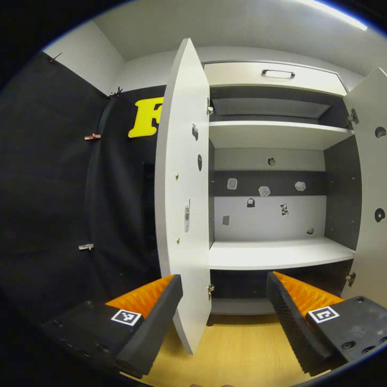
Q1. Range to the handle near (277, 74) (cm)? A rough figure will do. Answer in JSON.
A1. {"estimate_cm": 38}

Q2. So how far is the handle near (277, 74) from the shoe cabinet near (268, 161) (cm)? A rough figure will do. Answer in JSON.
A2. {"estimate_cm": 42}

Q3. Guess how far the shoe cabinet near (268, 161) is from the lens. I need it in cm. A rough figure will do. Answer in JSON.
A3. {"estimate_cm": 68}

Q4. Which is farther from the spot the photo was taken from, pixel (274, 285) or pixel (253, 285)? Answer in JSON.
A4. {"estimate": "pixel (253, 285)"}

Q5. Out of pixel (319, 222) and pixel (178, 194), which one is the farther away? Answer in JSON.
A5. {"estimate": "pixel (319, 222)"}

